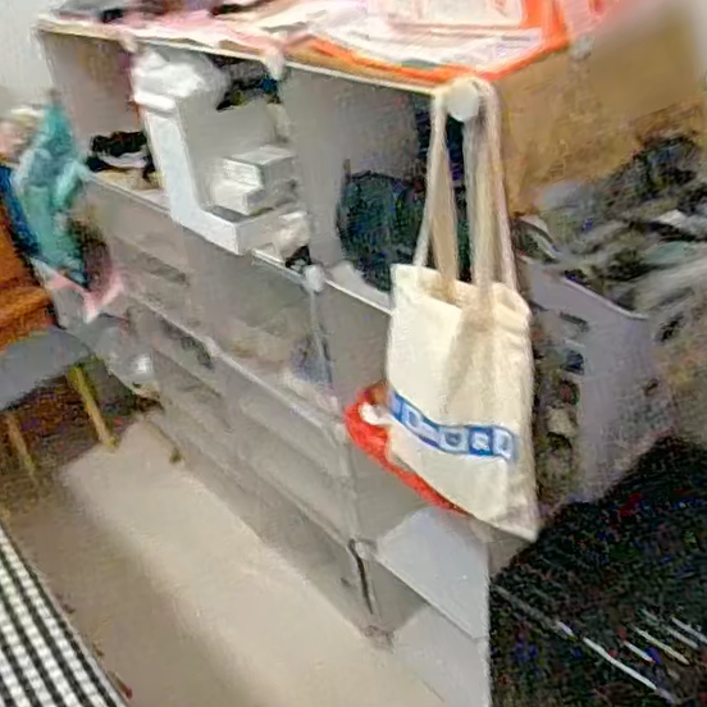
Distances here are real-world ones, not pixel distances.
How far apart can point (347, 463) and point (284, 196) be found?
46.8cm

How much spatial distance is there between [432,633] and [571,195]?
107.2 centimetres

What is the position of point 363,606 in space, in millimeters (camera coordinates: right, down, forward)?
(18, 554, 1612)

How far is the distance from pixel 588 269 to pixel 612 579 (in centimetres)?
40.5

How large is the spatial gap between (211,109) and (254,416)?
2.014 feet

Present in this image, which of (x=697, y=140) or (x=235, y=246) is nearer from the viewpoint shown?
(x=697, y=140)

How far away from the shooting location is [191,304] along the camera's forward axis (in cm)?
148.4

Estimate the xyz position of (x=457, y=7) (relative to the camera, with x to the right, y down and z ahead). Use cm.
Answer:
(11.0, -37.6, 83.7)

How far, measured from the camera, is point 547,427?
909mm

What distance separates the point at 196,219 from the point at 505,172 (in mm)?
610

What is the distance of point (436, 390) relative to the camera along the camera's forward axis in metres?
0.842

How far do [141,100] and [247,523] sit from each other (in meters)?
1.029

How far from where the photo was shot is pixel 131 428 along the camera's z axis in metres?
2.214

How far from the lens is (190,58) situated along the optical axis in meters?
1.154

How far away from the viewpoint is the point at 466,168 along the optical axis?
76.0 centimetres

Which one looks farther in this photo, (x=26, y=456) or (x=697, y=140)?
(x=26, y=456)

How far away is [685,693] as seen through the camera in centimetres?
88.2

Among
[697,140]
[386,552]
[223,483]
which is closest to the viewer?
[697,140]

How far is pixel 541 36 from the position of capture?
0.779 m

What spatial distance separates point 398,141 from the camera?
3.222 ft

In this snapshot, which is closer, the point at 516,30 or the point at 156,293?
the point at 516,30

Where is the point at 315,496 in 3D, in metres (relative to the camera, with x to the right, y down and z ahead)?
(-0.078, 0.286, 1.471)

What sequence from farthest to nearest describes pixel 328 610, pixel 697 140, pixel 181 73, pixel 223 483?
pixel 223 483, pixel 328 610, pixel 181 73, pixel 697 140
